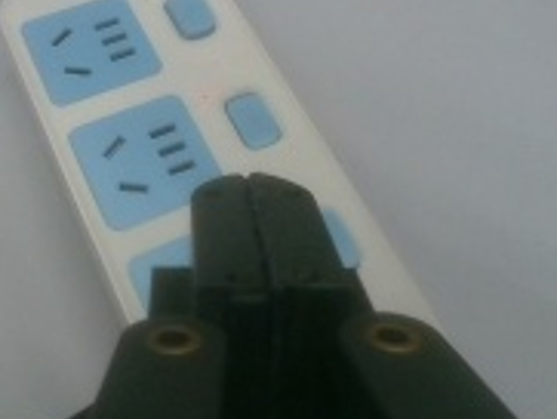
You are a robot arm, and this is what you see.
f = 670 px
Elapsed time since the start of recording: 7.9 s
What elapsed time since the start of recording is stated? 7.9 s
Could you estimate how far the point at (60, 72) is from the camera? About 18.7 cm.
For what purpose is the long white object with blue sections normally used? Supplying electricity to several devices
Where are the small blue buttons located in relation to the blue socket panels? The small blue buttons are to the right of the blue socket panels.
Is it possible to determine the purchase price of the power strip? The photo cannot show its price.
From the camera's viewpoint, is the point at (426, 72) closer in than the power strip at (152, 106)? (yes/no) No.
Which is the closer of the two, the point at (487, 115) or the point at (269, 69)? The point at (269, 69).
